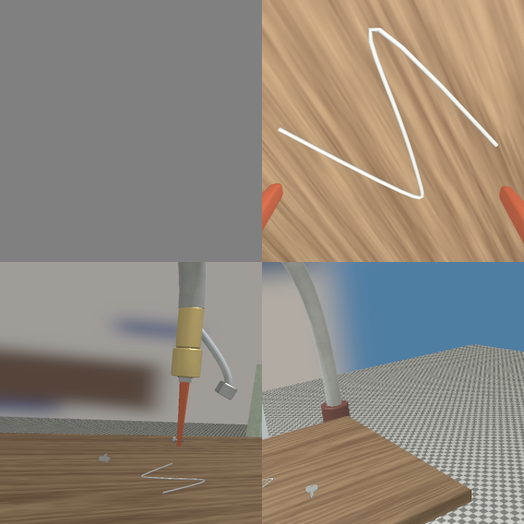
Can you tell how far the surface at (430, 28) is from the camera? No need to be exact.
roughly 17 cm
What's the camera's distance to the surface at (301, 109)? No need to be exact.
roughly 19 cm
Measure how far the surface at (430, 28) and the surface at (505, 227) are from each other. No need to be exact.
roughly 17 cm
What's the depth of the surface at (454, 39) in this frame? No need to be exact.
roughly 17 cm
How far apart, point to point, are the surface at (301, 109) and the surface at (371, 213)? No need to be exact.
roughly 10 cm
Estimate the real-world distance between the surface at (331, 97) and the surface at (454, 39). No need to be exact.
roughly 9 cm
is the surface at (273, 23) behind the surface at (371, 213) depth-wise
nope
